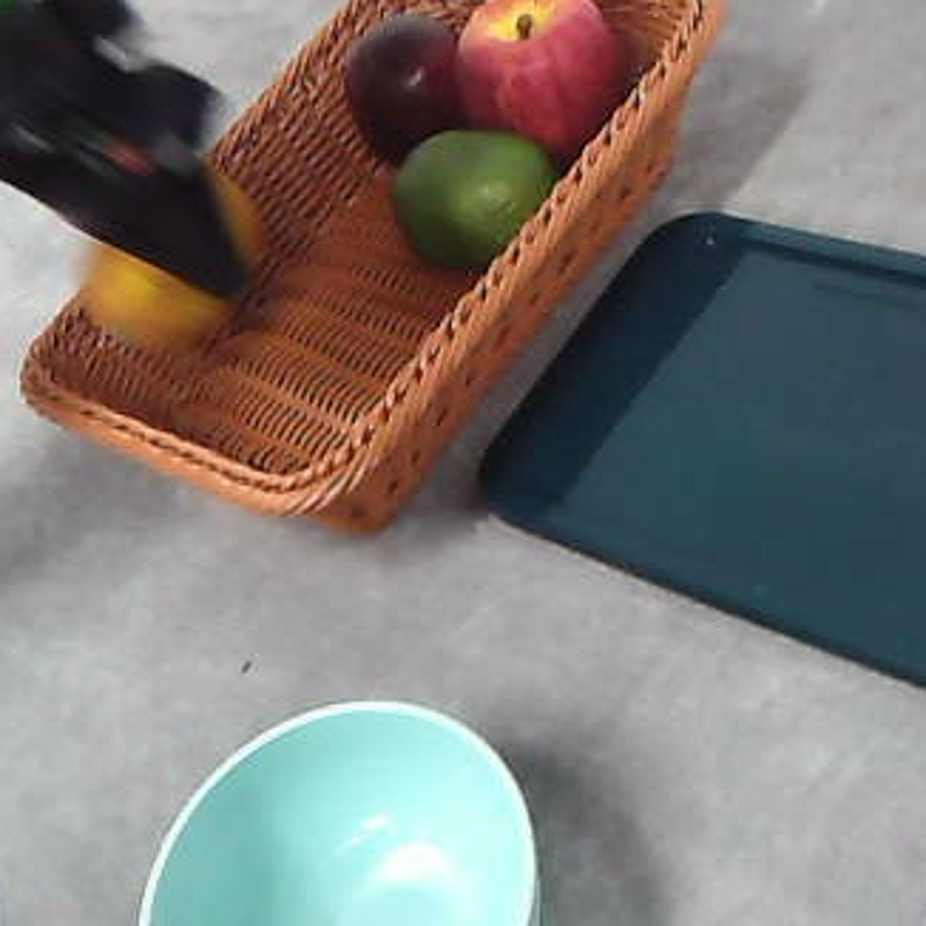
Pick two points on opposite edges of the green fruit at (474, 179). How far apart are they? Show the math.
Physical span: about 6.0 cm
Edge pixels: (416, 252), (511, 135)
Apparent span = sqrt((511 - 416)^2 + (252 - 135)^2) = 151 px
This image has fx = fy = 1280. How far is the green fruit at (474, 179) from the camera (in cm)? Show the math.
Distance from the camera = focal length * physical span / apparent span = 1280 * 6.0 / 151 = 50.9 cm
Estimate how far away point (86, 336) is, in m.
0.551
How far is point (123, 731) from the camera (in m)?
0.494
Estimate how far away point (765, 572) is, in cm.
43.2
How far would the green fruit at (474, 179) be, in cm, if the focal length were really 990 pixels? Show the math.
Distance from the camera = focal length * physical span / apparent span = 990 * 6.0 / 151 = 39.3 cm
